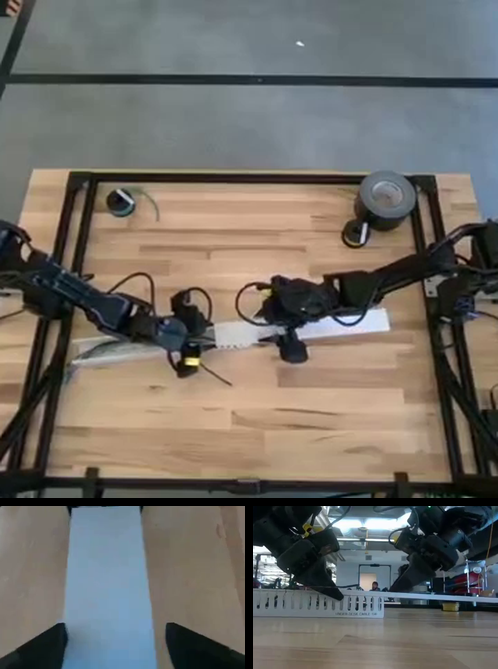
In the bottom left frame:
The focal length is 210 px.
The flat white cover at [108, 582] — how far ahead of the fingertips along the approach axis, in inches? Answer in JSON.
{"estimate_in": 0.9}
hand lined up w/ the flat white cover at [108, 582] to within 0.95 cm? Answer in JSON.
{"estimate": false}
